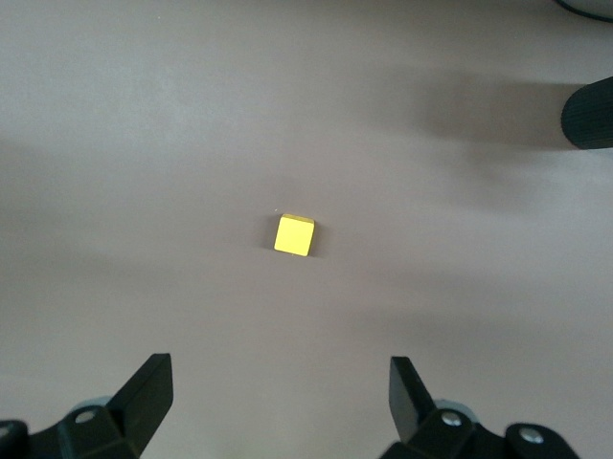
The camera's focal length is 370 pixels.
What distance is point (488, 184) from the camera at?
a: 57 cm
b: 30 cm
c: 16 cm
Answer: a
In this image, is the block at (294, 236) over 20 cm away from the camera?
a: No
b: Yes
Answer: b
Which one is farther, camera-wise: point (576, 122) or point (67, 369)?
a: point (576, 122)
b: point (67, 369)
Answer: b
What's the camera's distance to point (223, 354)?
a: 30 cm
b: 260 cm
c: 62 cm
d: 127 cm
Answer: c
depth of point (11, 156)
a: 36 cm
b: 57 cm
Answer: b
